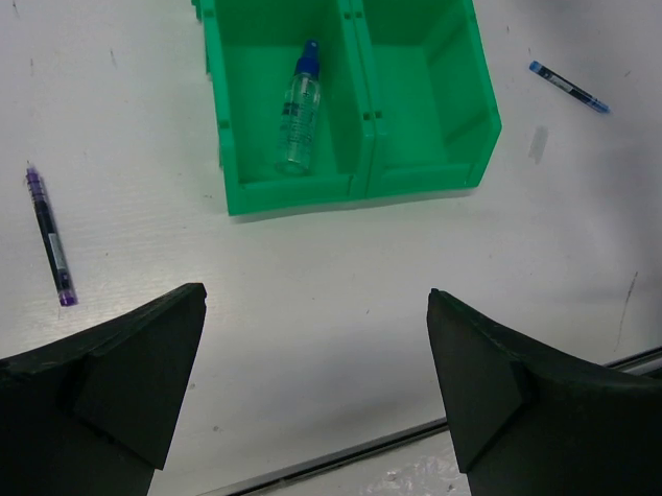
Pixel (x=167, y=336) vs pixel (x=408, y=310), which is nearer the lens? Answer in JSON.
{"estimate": "pixel (x=167, y=336)"}
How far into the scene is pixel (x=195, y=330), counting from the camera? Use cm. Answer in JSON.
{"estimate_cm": 14.2}
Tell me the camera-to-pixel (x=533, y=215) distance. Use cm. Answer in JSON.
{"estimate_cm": 44.6}
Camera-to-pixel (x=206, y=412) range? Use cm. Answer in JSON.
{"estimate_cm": 32.8}
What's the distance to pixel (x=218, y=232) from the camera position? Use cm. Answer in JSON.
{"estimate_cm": 35.8}
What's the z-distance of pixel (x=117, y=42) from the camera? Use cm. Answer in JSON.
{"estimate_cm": 36.9}
